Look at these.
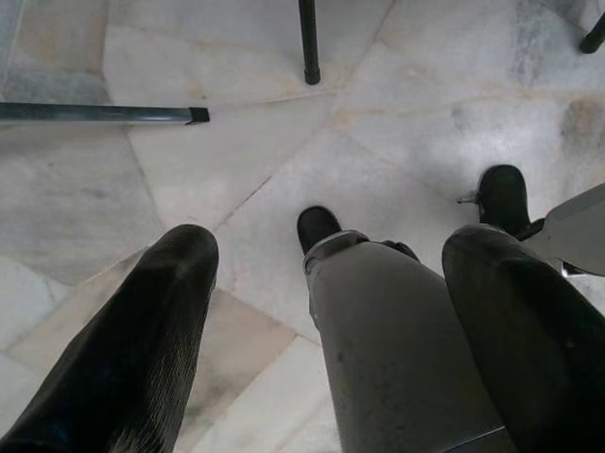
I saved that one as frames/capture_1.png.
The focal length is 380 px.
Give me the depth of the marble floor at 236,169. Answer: 22.5 in
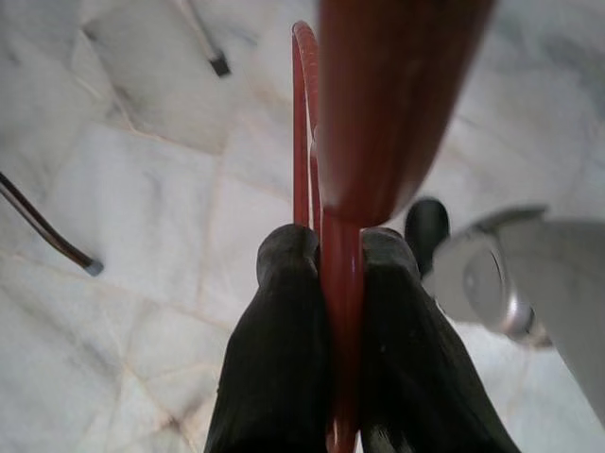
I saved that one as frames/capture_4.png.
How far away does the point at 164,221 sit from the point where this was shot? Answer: 25.7 in
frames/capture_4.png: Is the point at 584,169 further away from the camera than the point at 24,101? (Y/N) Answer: N
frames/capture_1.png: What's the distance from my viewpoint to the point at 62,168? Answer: 22.3 in
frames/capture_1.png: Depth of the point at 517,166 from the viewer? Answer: 22.3 in
